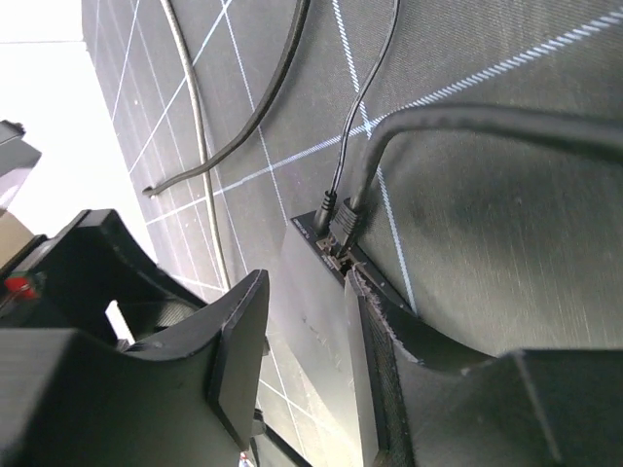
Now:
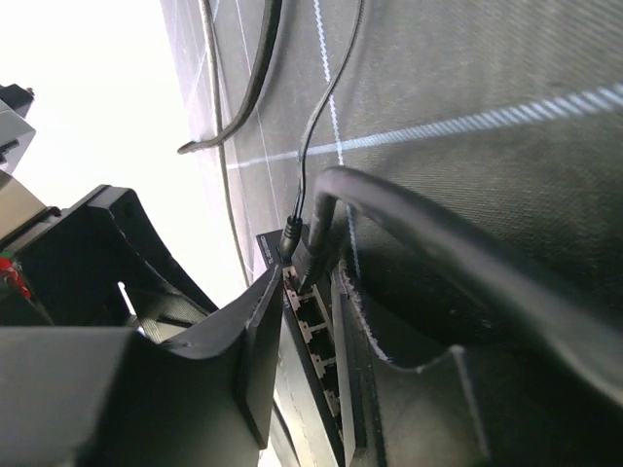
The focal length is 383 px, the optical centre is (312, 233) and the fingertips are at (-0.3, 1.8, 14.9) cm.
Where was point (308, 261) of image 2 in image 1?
[352, 220]
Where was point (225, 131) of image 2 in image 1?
[220, 153]
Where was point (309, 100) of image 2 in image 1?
[331, 100]
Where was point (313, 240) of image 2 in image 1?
[358, 198]
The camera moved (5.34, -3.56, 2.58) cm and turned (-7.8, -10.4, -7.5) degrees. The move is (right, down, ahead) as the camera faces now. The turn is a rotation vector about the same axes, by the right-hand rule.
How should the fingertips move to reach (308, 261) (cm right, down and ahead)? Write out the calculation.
Same point in image 1: (352, 220)
Lens distortion: small
Without the rotation = (352, 220) rotated by (7.8, 10.4, 7.5) degrees = (430, 176)
Disparity in x = 430 - 308 = 122 px
Pixels from centre = 430 - 312 = 118 px
Depth = (focal length * move right - pixels from centre * move ahead) / disparity = (383 * 5.34 - 118 * 2.58) / 122 = (2045.22 - 304.44) / 122 = 1740.78 / 122 = 14.3 cm
Right of the camera = (x - centre x) * depth / focal length = (308 - 312) * 14.3 / 383 = -0.1 cm
Down from the camera = (y - centre y) * depth / focal length = (261 - 233) * 14.3 / 383 = 1.0 cm
From the fingertips = (right, down, depth) - fingertips = (-0.1, 1.0, 14.3) - (-0.3, 1.8, 14.9) = (0.2, -0.8, -0.6) cm
Between the fingers? yes
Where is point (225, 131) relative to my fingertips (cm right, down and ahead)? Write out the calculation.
Same point in image 1: (220, 153)
Lens distortion: small
Without the rotation = (220, 153) rotated by (7.8, 10.4, 7.5) degrees = (304, 92)
Disparity in x = 304 - 225 = 79 px
Pixels from centre = 304 - 312 = -8 px
Depth = (focal length * move right - pixels from centre * move ahead) / disparity = (383 * 5.34 - (-8) * 2.58) / 79 = (2045.22 - (-20.64)) / 79 = 2065.86 / 79 = 26.2 cm
Right of the camera = (x - centre x) * depth / focal length = (225 - 312) * 26.2 / 383 = -6.0 cm
Down from the camera = (y - centre y) * depth / focal length = (131 - 233) * 26.2 / 383 = -7.0 cm
From the fingertips = (right, down, depth) - fingertips = (-6.0, -7.0, 26.2) - (-0.3, 1.8, 14.9) = (-5.7, -8.8, 11.3) cm
Between the fingers? no
